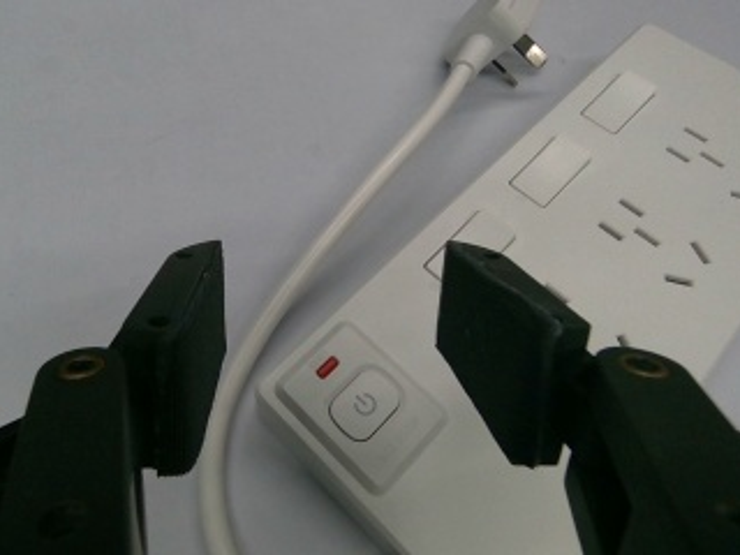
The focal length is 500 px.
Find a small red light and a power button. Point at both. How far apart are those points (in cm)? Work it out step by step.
Small red light: at (327, 368), depth: about 13.4 cm
Power button: at (366, 405), depth: about 12.9 cm
Gap in the image plane: about 1.3 cm
Depth gap = 13.4 - 12.9 = 0.5 cm
Straight-line distance = sqrt(gap in the image plane^2 + depth gap^2) = sqrt(1.3^2 + 0.5^2) = 1.4 cm
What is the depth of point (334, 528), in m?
0.141
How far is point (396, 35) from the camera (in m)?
0.229
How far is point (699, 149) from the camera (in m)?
0.169
